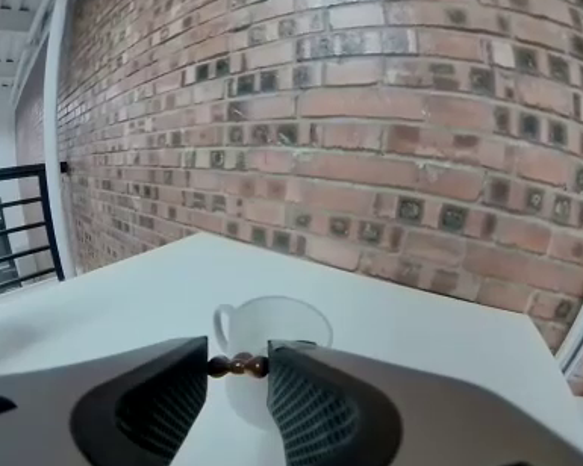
> What depth would a depth sensor at the camera report for the pale cup? No need to be exact.
191 mm
> I'd like the distance from the camera to the white table at (432, 327). No need to be exact.
340 mm
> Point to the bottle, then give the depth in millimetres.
Can't see any bottle
> Which is at less depth: the spot at pixel (46, 195) or the spot at pixel (339, 214)?
The spot at pixel (339, 214)
> Which is farther away in this picture, the spot at pixel (344, 260) or the spot at pixel (338, 312)?
The spot at pixel (344, 260)
